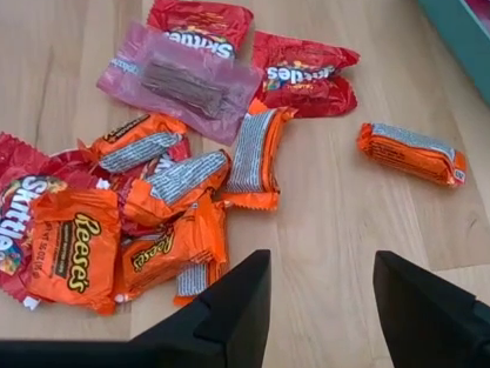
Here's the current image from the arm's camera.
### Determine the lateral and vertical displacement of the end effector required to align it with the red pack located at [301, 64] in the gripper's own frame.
Go 0.2 centimeters left and 5.0 centimeters up.

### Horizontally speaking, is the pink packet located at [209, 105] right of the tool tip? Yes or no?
No.

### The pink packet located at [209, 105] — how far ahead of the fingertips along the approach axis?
Roughly 18.6 centimeters.

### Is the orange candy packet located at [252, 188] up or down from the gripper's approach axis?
Move down.

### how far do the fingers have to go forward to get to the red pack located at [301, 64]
Around 20.5 centimeters forward.

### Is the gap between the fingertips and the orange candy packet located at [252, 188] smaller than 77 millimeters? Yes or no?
No.

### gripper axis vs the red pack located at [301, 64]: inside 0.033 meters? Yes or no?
No.

